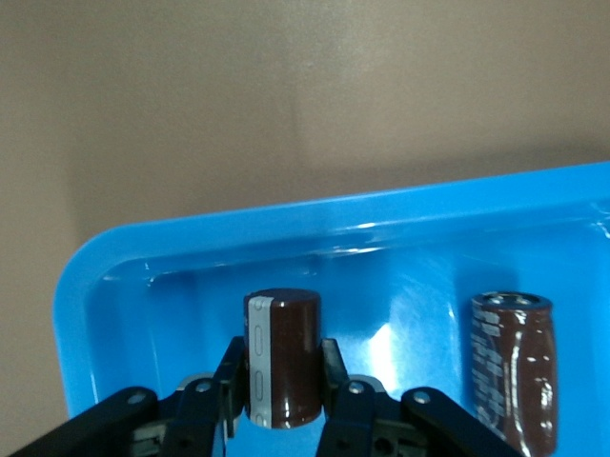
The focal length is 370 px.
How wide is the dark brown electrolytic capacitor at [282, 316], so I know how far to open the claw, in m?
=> 0.027 m
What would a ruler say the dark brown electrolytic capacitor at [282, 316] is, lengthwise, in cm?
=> 4.9 cm
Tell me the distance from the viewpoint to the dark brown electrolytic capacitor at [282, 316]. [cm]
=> 12.8 cm
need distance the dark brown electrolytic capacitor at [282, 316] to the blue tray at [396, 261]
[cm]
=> 6.5 cm
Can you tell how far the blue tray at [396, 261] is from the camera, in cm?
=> 16.7 cm
